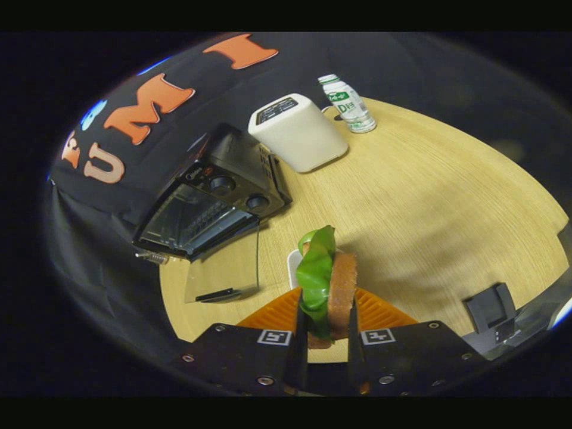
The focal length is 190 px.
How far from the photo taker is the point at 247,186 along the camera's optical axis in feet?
0.932

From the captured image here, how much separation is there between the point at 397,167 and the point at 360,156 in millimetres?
83

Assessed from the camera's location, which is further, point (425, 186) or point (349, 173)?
point (349, 173)

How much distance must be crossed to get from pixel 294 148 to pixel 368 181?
0.481 feet

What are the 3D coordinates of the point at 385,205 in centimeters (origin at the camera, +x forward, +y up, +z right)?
(24.7, 1.2, 15.7)

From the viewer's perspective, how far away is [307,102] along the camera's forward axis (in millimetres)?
257

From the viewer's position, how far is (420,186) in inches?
8.71

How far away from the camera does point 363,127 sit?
0.335m

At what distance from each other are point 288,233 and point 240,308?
0.592 ft

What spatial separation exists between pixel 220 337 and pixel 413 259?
0.781 feet

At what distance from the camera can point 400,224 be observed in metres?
0.220

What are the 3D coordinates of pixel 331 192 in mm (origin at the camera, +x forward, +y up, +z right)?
(318, 40, 81)

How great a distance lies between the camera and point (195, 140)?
1.650 feet

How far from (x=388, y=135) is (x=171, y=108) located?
1.980 ft

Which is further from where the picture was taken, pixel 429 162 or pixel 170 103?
pixel 170 103

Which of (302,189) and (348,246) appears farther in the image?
(302,189)

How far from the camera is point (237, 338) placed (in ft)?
0.233

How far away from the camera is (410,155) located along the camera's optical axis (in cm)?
25.4

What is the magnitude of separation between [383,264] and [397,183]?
0.137 m

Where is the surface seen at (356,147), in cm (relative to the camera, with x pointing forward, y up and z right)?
(33.6, 13.9, 14.9)

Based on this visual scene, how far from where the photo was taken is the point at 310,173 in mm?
371
